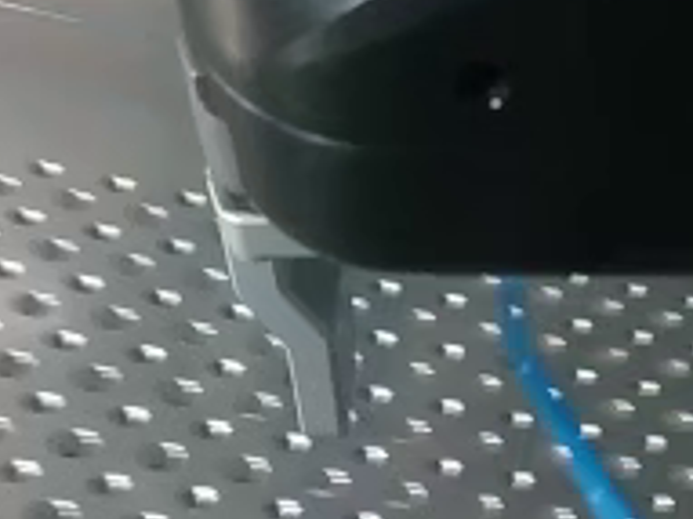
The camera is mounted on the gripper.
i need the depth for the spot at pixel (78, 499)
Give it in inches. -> 10.1
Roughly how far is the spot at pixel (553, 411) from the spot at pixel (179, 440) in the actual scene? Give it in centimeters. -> 10.2
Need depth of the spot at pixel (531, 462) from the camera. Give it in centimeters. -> 28.6
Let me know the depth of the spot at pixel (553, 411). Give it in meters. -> 0.300
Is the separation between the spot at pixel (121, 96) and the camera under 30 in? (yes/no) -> Yes.
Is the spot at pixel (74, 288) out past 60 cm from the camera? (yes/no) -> No.
